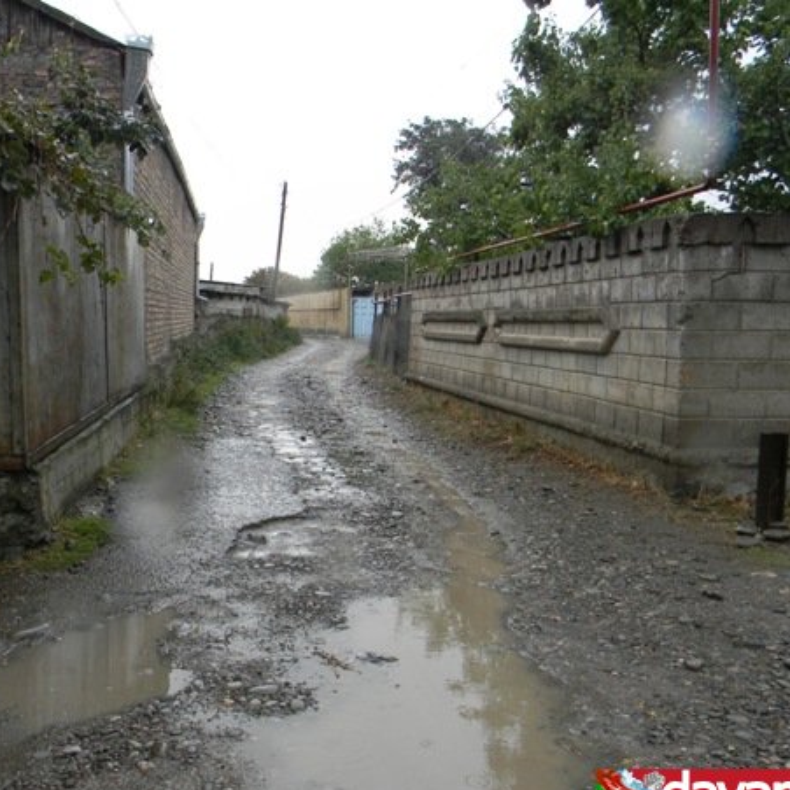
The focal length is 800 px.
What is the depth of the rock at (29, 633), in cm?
373.5
